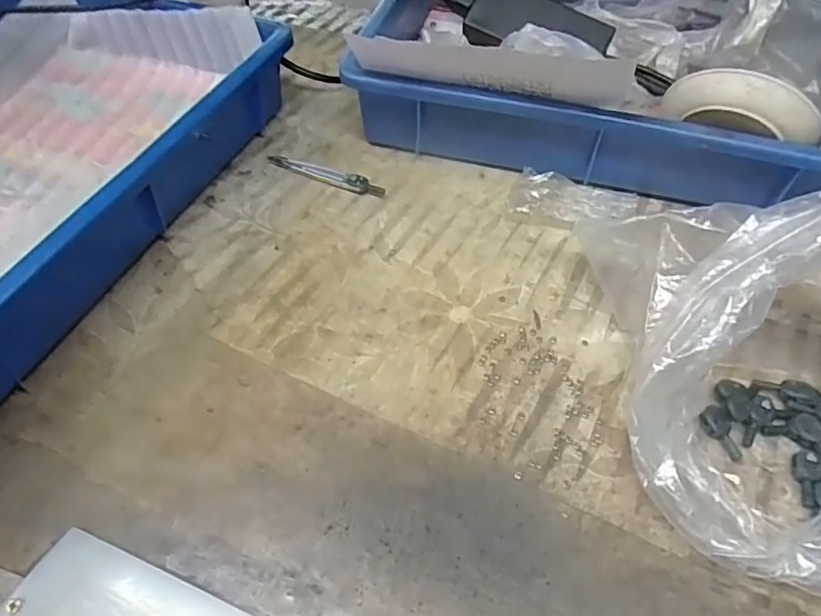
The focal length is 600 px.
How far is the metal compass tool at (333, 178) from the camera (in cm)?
51.9
